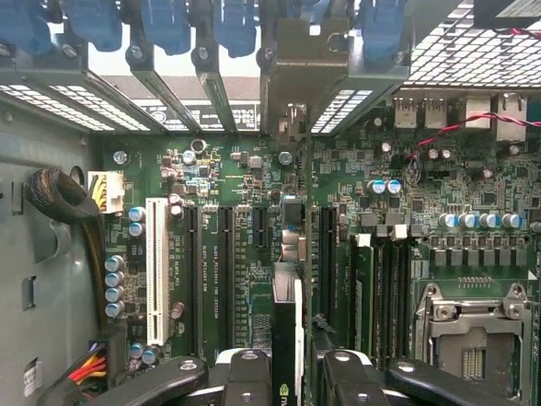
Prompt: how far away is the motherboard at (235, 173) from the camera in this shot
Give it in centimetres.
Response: roughly 22.2 centimeters

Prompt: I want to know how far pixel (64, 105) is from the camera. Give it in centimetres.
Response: roughly 15.1 centimeters

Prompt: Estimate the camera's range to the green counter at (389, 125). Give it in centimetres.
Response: green counter not found

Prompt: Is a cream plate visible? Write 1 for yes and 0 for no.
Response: 0

